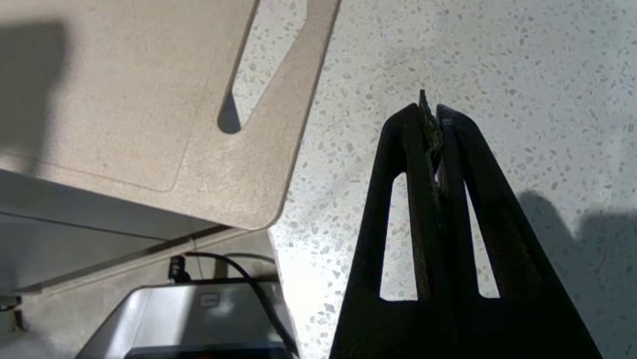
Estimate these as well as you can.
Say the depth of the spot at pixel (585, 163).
279 mm from the camera.

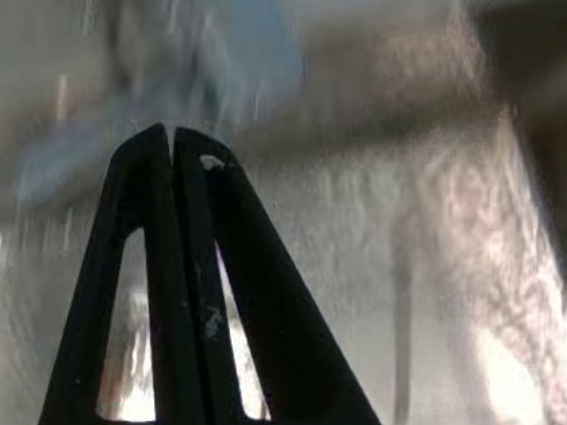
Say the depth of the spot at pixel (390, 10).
298 mm from the camera.

